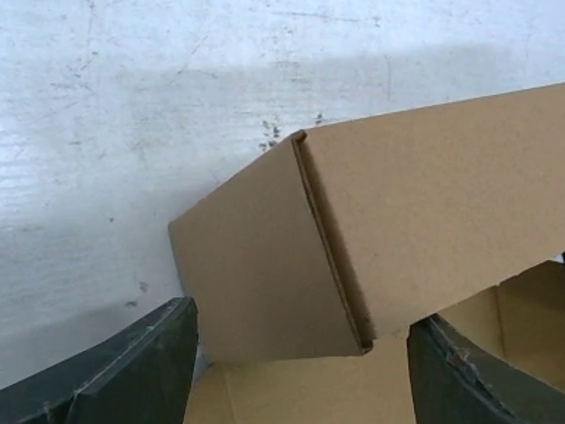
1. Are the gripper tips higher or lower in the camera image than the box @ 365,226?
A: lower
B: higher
A
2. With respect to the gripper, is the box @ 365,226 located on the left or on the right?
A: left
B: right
B
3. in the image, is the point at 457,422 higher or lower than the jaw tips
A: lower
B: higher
A
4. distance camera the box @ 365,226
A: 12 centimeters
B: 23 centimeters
A
